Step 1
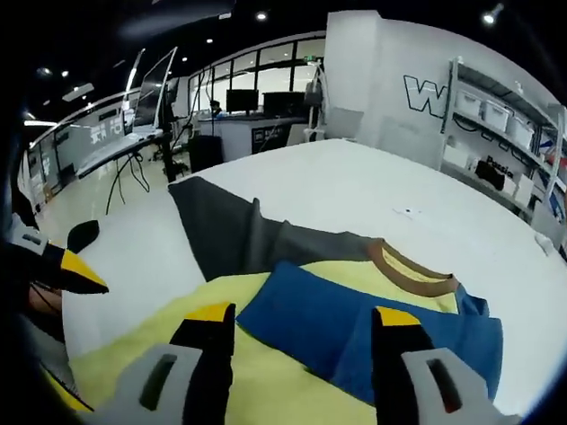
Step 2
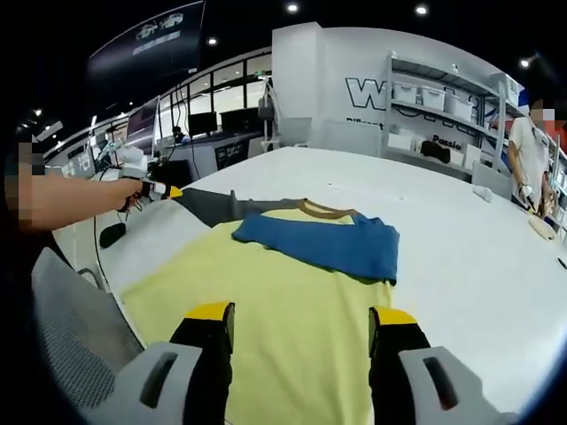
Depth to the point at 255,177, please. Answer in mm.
634 mm
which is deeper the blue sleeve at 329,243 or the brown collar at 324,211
the brown collar
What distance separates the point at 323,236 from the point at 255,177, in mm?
405 mm
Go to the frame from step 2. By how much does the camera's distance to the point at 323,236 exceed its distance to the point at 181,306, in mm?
121 mm
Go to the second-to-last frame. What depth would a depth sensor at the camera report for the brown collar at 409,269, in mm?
189 mm
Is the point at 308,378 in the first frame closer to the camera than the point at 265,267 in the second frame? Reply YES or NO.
YES
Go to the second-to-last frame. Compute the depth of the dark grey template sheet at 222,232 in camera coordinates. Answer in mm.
251 mm
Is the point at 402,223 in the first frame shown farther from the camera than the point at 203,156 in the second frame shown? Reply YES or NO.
NO
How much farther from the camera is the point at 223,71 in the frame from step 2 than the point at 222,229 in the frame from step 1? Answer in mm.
2652 mm
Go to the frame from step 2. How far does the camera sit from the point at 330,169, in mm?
711 mm
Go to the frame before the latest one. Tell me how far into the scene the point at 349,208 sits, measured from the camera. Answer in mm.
316 mm
